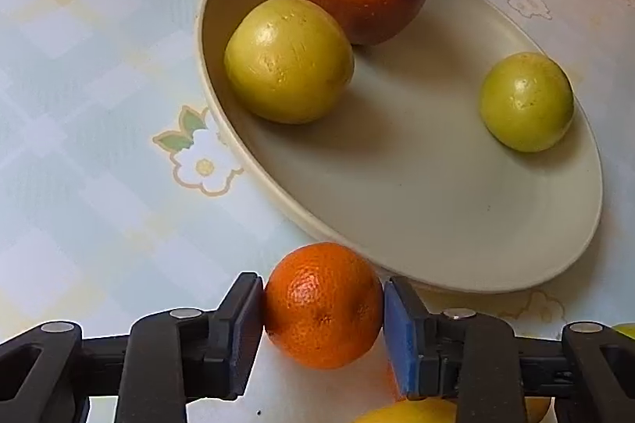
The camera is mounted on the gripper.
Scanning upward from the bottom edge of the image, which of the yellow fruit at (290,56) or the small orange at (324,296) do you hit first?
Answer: The small orange
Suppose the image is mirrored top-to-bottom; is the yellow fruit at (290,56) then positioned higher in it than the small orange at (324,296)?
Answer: No
